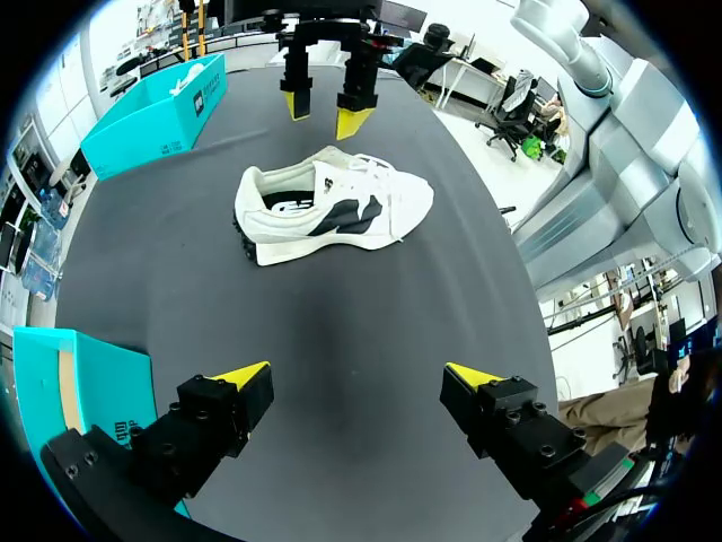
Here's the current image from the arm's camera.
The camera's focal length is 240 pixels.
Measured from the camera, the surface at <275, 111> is 17.7in away.
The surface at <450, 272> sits 14.0in from the camera.
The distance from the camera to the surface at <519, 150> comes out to 99.1in.
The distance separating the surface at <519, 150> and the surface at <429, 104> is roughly 58.9in.
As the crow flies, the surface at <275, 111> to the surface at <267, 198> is 14.1in.
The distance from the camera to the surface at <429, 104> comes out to 91.5in.
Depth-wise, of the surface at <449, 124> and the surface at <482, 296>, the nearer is the surface at <482, 296>.
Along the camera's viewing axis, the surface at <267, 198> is 10.8in out.
